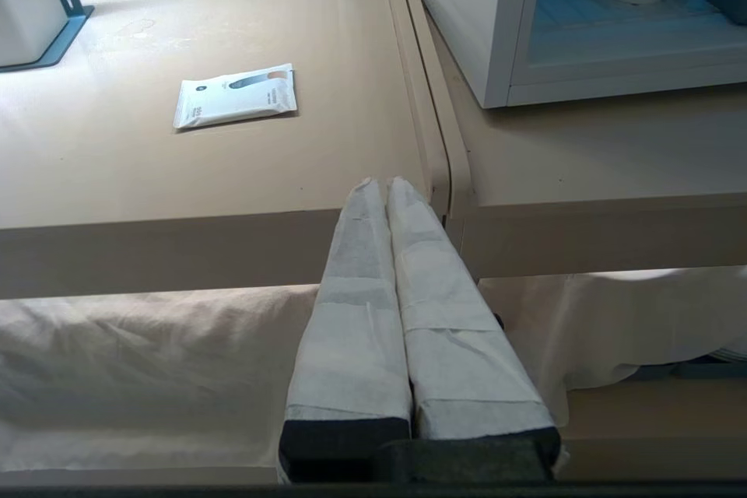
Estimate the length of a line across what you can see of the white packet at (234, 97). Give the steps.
Physical span ≈ 12.4 cm
Edges: (176, 107), (293, 87)
Span in pixels = √((293 - 176)² + (107 - 87)²) = 119 px
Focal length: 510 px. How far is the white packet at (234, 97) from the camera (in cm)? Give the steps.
Distance from the camera = focal length × physical span / span in pixels = 510 × 12.4 / 119 = 53.1 cm
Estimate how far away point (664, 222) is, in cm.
41.2
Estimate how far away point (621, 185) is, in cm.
40.1
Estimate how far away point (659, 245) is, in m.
0.432
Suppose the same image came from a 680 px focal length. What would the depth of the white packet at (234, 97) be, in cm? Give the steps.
Distance from the camera = focal length × physical span / span in pixels = 680 × 12.4 / 119 = 70.9 cm
